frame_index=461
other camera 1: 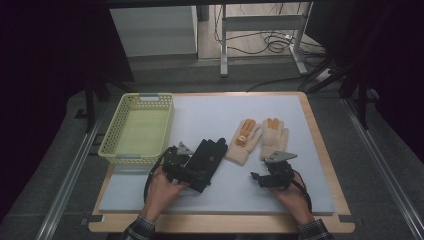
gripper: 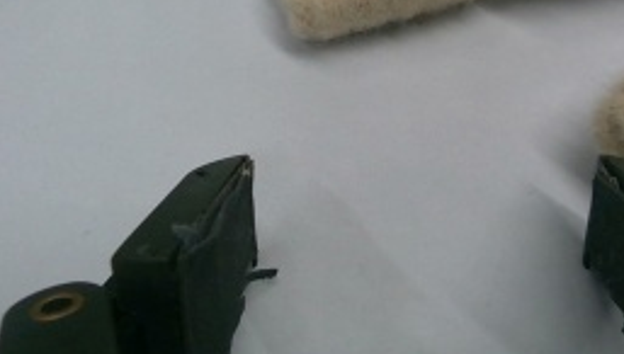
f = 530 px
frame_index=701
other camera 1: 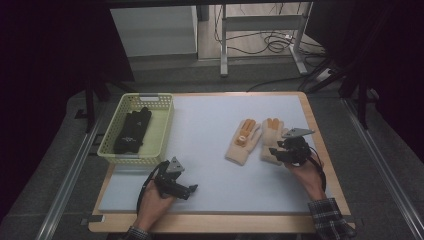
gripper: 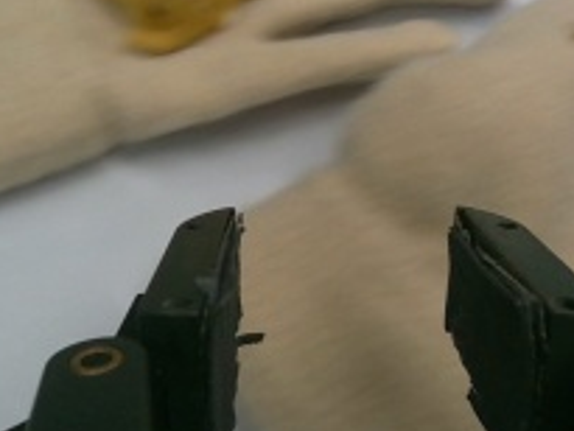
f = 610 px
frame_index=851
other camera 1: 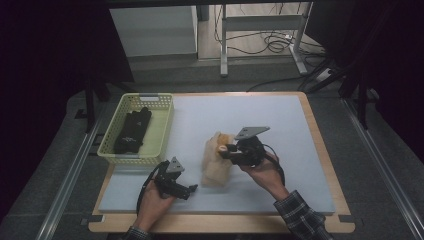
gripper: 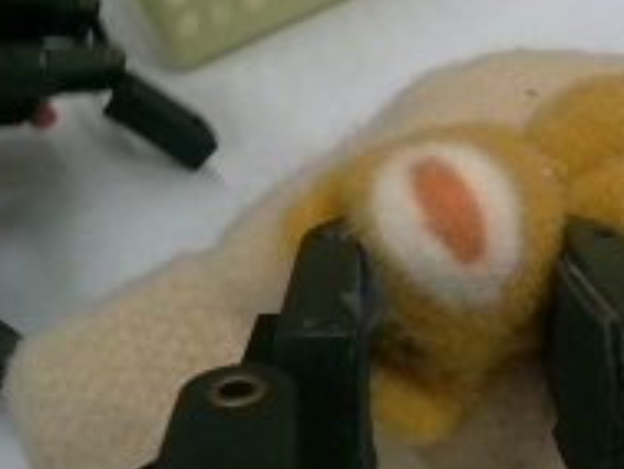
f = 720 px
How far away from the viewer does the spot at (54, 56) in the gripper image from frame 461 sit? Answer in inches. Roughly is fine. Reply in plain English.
I'd estimate 6 inches.
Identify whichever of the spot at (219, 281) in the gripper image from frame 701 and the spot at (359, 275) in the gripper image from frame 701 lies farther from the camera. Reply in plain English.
The farther one is the spot at (359, 275) in the gripper image from frame 701.
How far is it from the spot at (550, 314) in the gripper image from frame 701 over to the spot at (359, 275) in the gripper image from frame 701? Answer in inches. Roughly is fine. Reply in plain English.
~3 inches
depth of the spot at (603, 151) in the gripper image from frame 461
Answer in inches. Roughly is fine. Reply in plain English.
I'd estimate 4 inches.
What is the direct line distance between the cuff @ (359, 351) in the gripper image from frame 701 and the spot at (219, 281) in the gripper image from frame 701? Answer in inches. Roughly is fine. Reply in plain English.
I get 3 inches.
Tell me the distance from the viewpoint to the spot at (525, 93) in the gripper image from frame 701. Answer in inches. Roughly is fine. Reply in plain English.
Looks like 6 inches.
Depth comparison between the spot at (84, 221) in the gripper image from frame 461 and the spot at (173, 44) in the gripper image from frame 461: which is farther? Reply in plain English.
The more distant is the spot at (173, 44) in the gripper image from frame 461.
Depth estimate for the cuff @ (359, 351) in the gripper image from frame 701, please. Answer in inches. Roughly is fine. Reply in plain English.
The depth is 6 inches.
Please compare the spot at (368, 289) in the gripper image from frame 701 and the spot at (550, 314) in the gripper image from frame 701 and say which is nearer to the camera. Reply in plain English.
That's the spot at (550, 314) in the gripper image from frame 701.
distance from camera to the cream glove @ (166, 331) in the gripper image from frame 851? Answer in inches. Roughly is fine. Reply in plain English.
That's 5 inches.
